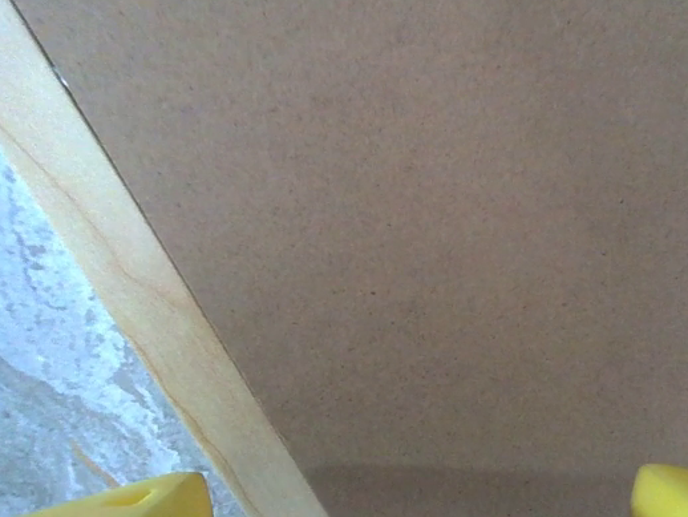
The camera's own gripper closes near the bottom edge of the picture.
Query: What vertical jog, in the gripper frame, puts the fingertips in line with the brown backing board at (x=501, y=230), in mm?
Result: The gripper should go 40mm up.
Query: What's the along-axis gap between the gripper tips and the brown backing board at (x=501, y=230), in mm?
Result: 30mm ahead.
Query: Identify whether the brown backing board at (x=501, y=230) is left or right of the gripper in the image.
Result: For the brown backing board at (x=501, y=230), it's right.
